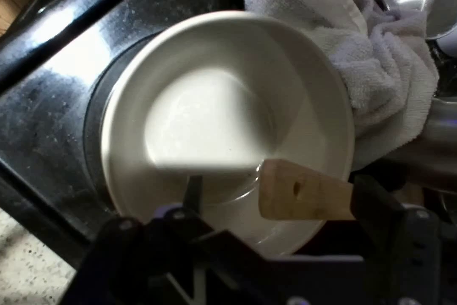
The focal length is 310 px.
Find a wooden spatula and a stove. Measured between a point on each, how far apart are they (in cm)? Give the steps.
Wooden spatula: at (302, 194), depth ≈ 14.7 cm
Stove: at (28, 91), depth ≈ 22.9 cm
Gap across the image ≈ 19.2 cm
Depth gap = 22.9 − 14.7 = 8.2 cm
Distance = √(gap across the image² + depth gap²) = √(19.2² + 8.2²) = 20.9 cm
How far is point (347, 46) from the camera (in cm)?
19.8
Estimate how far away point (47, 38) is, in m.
0.22
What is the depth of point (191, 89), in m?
0.24
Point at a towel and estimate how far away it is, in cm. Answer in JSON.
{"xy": [398, 88], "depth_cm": 20.4}
